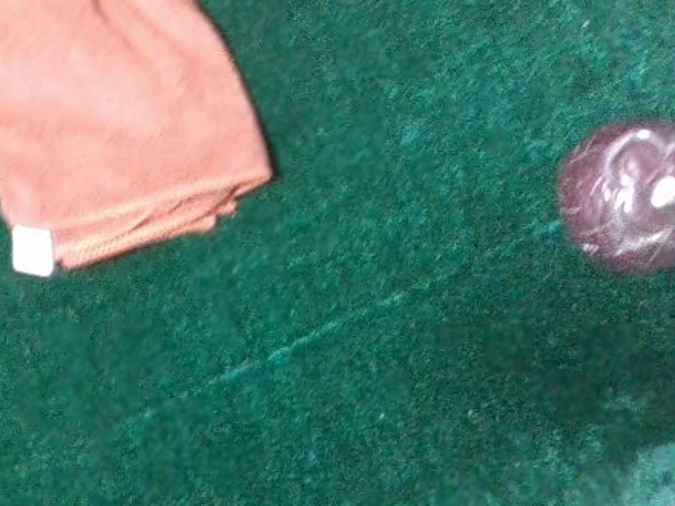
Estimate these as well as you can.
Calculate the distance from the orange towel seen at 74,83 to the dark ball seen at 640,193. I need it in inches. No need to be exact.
9 in
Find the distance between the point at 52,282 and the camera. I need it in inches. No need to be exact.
15 in
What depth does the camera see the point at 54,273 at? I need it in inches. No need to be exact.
15 in
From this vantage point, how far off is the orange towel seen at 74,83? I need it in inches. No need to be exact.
14 in
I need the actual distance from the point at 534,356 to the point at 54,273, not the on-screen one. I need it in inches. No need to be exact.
8 in
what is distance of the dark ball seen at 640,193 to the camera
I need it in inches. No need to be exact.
14 in
